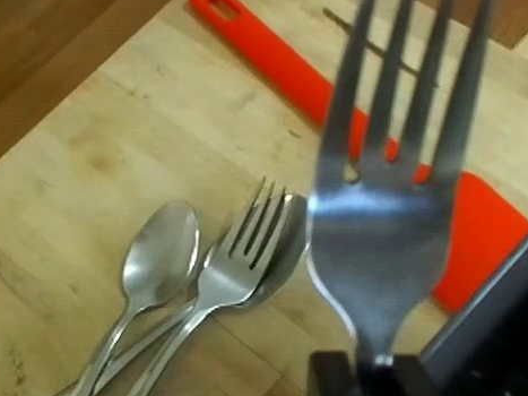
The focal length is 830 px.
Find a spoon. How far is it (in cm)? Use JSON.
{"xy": [161, 260], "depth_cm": 39.8}
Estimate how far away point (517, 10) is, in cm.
155.1
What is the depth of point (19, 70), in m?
1.72
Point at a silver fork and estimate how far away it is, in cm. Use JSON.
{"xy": [381, 215], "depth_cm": 16.9}
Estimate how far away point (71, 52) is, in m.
1.71
